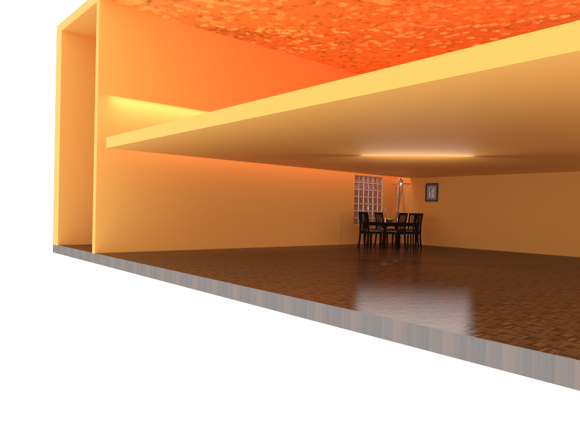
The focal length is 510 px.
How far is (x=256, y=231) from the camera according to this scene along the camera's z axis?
10645 mm

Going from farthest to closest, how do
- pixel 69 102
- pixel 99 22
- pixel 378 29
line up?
pixel 69 102, pixel 378 29, pixel 99 22

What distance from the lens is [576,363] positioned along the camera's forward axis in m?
2.83

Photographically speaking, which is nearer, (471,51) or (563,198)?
(471,51)

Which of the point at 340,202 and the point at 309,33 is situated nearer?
the point at 309,33

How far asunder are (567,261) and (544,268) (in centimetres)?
179

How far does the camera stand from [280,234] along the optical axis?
1107cm

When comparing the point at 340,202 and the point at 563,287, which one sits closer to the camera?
the point at 563,287

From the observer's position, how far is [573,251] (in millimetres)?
10296

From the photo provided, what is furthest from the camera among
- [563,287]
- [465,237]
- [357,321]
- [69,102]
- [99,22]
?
[465,237]

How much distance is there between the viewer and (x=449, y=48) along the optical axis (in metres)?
10.4

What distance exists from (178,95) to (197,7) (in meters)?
1.59

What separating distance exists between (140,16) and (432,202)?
313 inches

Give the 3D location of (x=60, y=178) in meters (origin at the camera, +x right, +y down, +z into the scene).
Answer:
(-4.50, -0.77, 10.02)

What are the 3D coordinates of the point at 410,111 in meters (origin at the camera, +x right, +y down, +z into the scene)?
(1.09, -0.96, 4.63)

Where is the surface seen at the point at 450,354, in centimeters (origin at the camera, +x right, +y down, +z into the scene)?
(108, 92, 342)

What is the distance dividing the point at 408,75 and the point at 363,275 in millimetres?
3162

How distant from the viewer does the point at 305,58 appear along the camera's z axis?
1138cm

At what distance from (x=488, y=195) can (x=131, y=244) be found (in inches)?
310

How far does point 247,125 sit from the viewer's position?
222 inches

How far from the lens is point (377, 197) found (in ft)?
43.2

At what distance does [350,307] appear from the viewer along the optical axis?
13.8 ft

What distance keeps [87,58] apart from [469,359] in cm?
966
